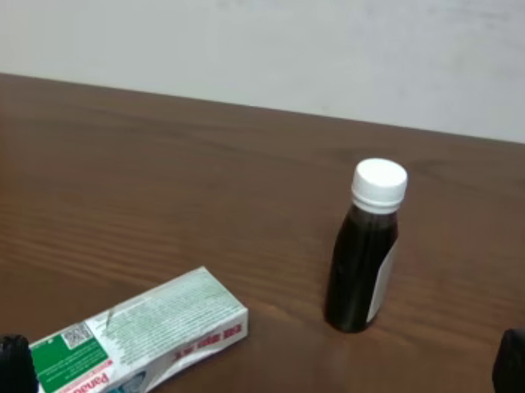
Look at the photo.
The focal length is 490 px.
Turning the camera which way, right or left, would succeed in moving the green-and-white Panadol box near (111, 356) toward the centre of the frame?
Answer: Left
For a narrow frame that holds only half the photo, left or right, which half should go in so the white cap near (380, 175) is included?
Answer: Right
